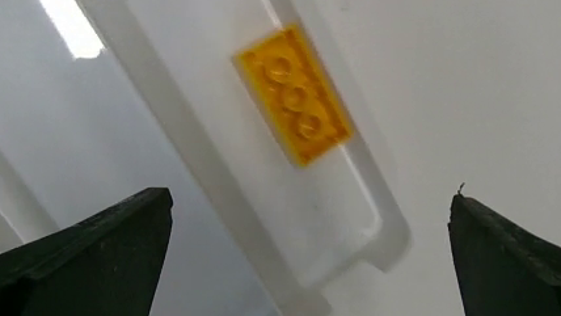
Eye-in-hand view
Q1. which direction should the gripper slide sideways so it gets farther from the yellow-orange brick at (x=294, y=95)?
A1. Right.

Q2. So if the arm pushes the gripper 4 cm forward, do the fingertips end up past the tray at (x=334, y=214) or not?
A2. No.

